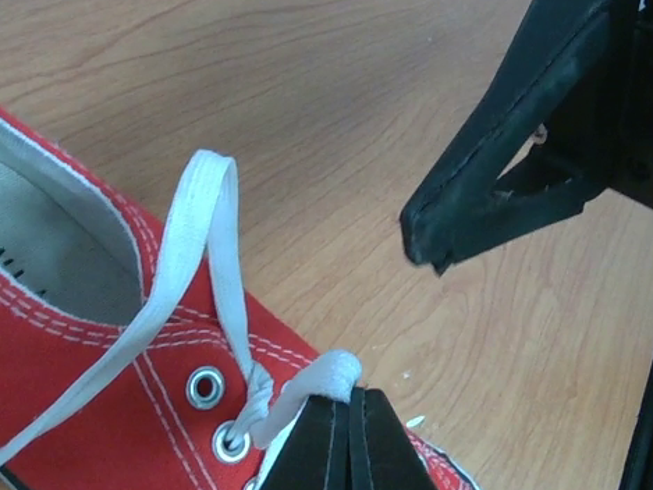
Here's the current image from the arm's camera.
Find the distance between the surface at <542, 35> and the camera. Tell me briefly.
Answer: The camera sees the surface at <542, 35> at a depth of 11.1cm.
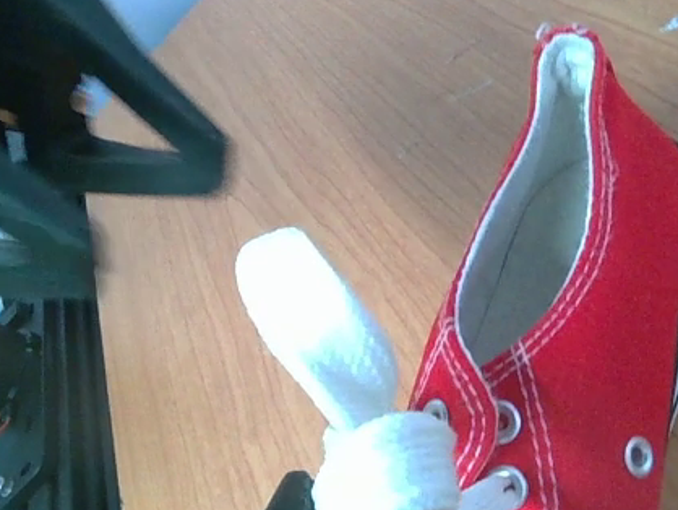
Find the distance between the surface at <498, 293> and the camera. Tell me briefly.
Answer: The camera sees the surface at <498, 293> at a depth of 18.0cm.
